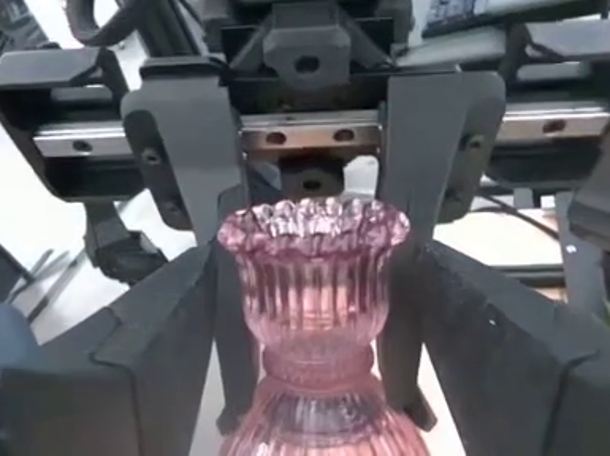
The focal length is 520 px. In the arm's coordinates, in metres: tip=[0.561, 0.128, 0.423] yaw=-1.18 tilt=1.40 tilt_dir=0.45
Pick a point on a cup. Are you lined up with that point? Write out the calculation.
Cup: at (309, 243)
Going straight down, the gripper lands at: (321, 260)
Gap right in the picture: about 0.001 m
Gap up in the picture: about -0.011 m (measured parallel to the ground, though from here the point appears above the landing spot)
Picture right, in the arm's axes = (cos(yaw), sin(yaw)) = (cos(-1.18), sin(-1.18)) = (0.381, -0.925)
Picture up, in the arm's axes = (-sin(yaw), cos(yaw)) = (0.925, 0.381)
Move = gap right * picture right + gap up * picture up = 0.001 * (0.381, -0.925) + (-0.011) * (0.925, 0.381) = (-0.010, -0.005) m
New position = tip + move = (0.561, 0.128) + (-0.010, -0.005) = (0.551, 0.123) m
Distance to move = sqrt((-0.010)^2 + (-0.005)^2) = 0.011 m
Lined up (within 0.02 m)? 0.011 < 0.02, so yes
